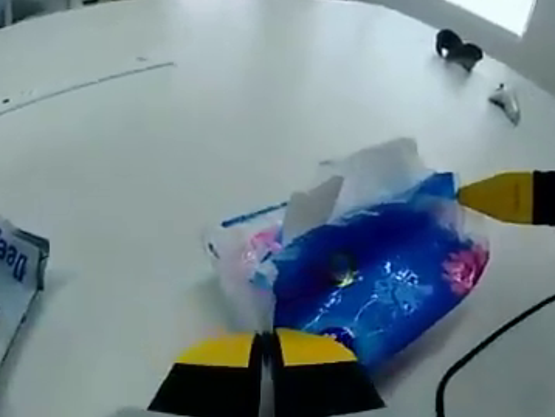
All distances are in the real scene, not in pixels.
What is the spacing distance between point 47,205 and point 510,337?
0.352 meters

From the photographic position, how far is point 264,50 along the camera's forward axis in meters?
0.492

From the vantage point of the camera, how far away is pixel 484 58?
42.53 inches

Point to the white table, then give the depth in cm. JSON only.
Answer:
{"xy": [193, 121], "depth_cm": 30.3}

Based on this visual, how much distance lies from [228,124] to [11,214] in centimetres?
21.2

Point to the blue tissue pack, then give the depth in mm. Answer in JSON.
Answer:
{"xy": [371, 276], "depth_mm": 142}

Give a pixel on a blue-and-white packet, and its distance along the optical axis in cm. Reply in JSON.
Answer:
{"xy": [13, 275], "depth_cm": 13.9}

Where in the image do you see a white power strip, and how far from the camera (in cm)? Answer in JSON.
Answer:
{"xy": [61, 90], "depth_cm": 31.4}

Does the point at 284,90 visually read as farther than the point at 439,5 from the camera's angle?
No

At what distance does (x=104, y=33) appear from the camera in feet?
1.592

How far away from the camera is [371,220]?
14.7cm

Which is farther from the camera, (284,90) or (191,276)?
(284,90)

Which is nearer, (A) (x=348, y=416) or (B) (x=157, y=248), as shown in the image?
(A) (x=348, y=416)

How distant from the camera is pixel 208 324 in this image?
165 mm

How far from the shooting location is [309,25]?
694 millimetres

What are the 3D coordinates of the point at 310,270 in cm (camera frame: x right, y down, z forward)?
(1.4, 2.6, 13.5)

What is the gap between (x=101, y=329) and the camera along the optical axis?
0.484 feet

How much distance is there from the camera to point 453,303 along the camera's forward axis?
0.141m

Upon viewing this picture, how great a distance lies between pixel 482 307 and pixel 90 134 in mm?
359

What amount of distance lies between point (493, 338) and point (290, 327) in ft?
0.540

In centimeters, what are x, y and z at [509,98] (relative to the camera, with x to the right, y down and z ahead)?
(50.8, -22.8, 55.3)
